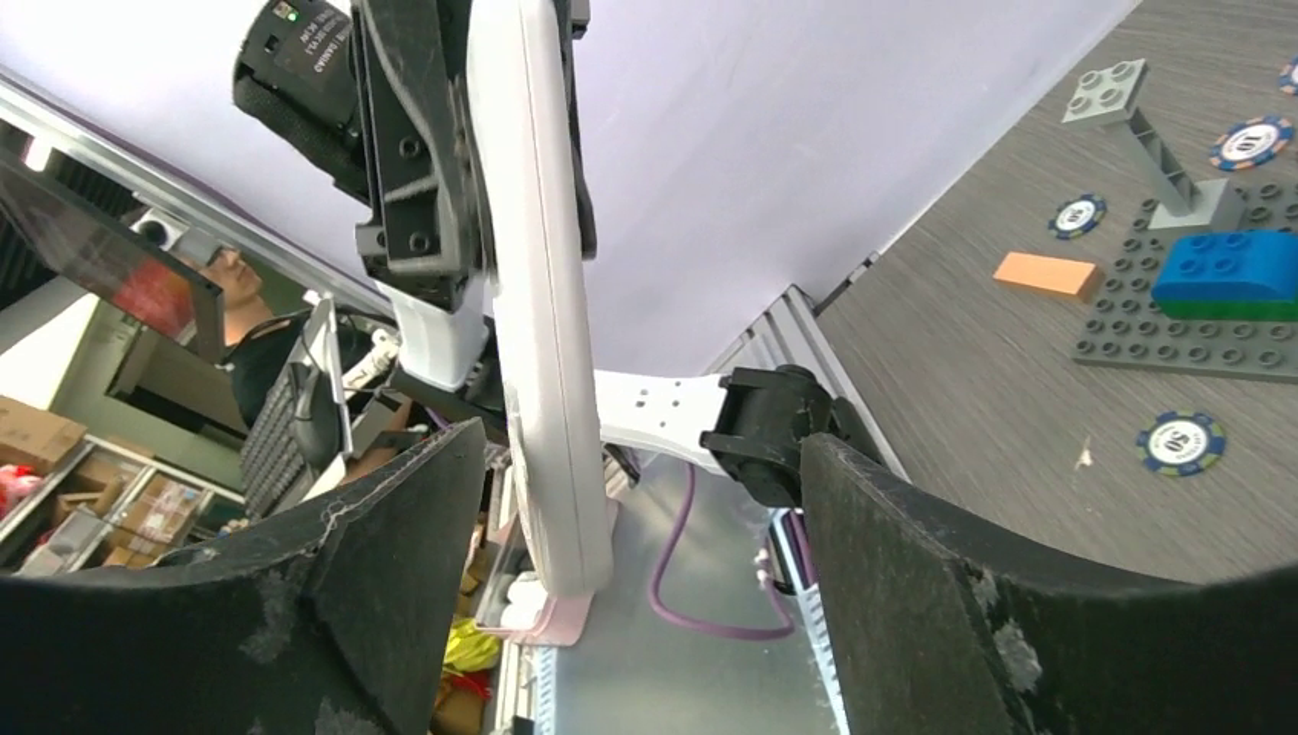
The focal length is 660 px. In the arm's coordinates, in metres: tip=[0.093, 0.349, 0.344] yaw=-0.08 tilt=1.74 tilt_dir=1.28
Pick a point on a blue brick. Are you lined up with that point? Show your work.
Blue brick: at (1228, 267)
Spot straight below the gripper: (639, 444)
Error right in the picture ≈ 0.157 m
Error up in the picture ≈ 0.199 m
Picture right, in the arm's axes = (cos(yaw), sin(yaw)) = (cos(-0.08), sin(-0.08)) = (0.997, -0.080)
Picture up, in the arm's axes = (-sin(yaw), cos(yaw)) = (0.080, 0.997)
Move = error right × picture right + error up × picture up = 0.157 × (0.997, -0.080) + 0.199 × (0.080, 0.997) = (0.172, 0.186) m
New position = tip + move = (0.093, 0.349) + (0.172, 0.186) = (0.265, 0.535) m
Length of the move = √(0.172² + 0.186²) = 0.253 m
Lined up (within 0.02 m)? 0.253 ≥ 0.02, so no
